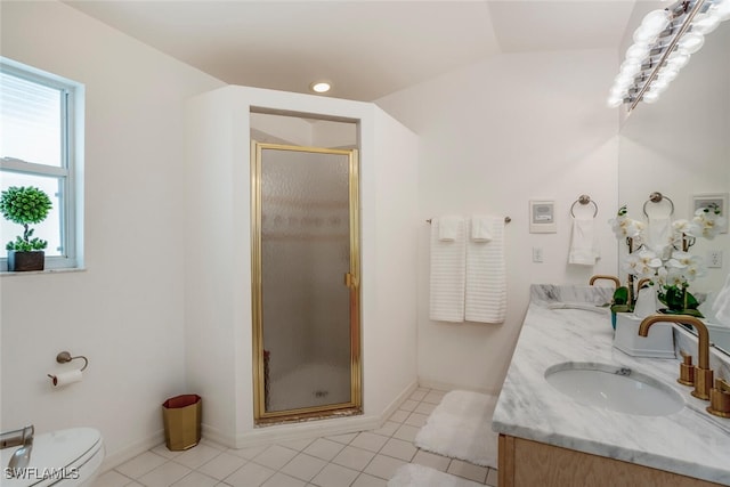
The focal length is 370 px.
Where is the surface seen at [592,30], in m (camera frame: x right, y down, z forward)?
(1.40, -1.31, 2.25)

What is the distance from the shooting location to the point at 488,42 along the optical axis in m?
2.53

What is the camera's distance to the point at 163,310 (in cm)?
220

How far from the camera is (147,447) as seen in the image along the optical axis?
2.09 m

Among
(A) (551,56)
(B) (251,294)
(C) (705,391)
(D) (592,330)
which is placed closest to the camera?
(C) (705,391)

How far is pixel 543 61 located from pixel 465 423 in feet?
8.33

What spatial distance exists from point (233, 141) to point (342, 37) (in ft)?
3.12

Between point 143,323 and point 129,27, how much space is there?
5.26 feet

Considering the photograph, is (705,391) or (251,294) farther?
(251,294)

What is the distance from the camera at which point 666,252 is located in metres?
1.41

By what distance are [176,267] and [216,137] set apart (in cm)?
83

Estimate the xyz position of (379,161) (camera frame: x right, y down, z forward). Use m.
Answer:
(0.09, -0.54, 2.39)

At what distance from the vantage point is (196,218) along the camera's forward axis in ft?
7.29

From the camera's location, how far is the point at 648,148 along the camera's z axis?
182cm

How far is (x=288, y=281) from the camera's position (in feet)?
7.45

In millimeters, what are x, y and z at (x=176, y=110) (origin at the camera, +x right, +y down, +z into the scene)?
(-1157, -818, 2244)

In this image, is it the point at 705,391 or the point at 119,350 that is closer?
the point at 705,391

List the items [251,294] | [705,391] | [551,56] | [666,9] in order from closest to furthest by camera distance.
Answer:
1. [705,391]
2. [666,9]
3. [251,294]
4. [551,56]

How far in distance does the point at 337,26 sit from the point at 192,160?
3.87 feet

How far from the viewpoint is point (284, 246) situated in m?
2.25

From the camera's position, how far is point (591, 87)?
8.12 ft

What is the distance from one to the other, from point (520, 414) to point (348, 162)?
1799 millimetres
